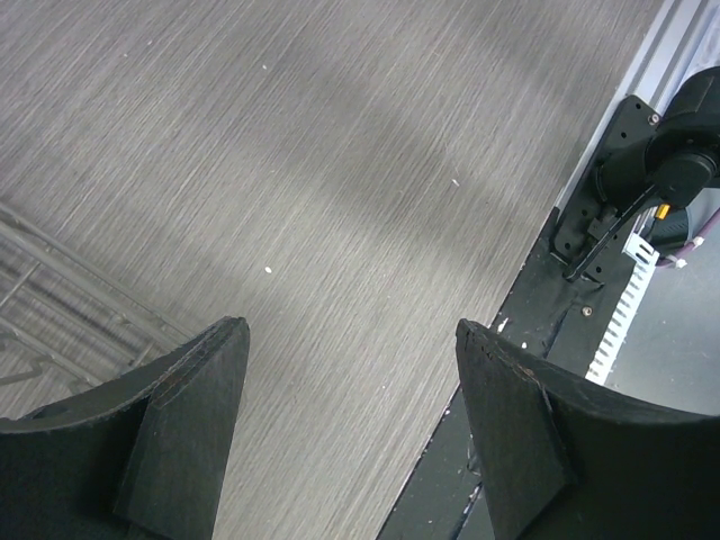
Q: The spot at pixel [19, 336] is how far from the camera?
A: 30.6cm
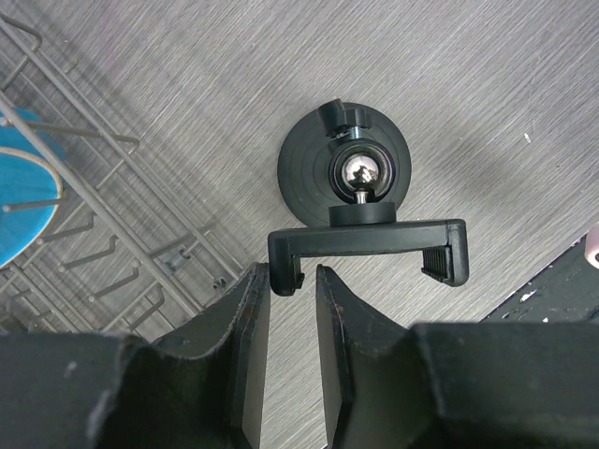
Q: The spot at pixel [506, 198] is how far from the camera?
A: 31.1cm
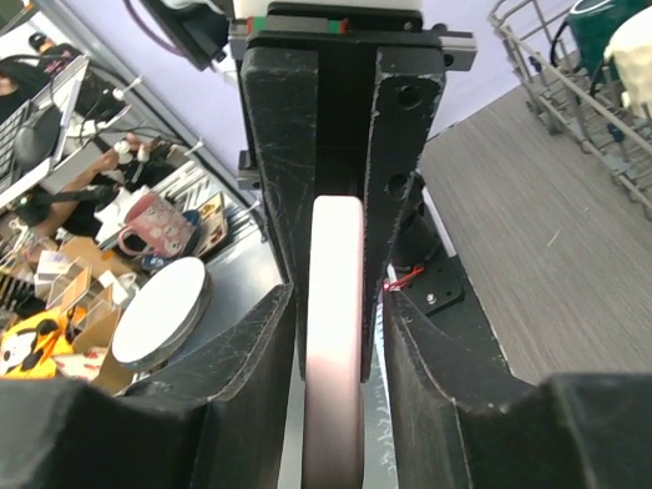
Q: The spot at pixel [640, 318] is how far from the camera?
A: 40.2cm
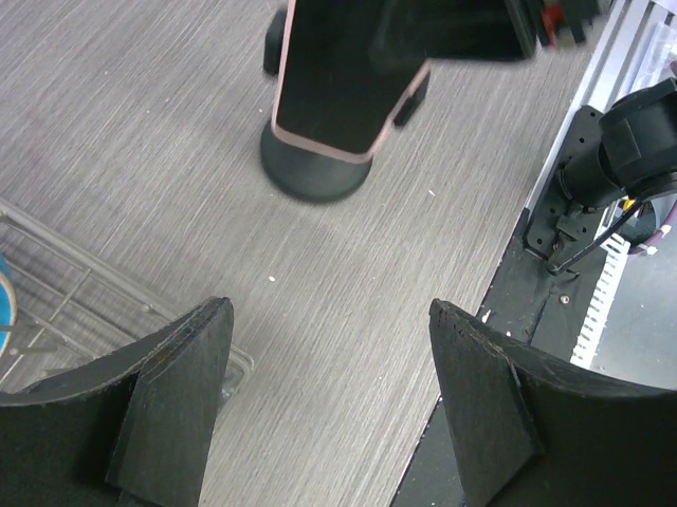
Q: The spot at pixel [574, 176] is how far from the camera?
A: 42.6cm
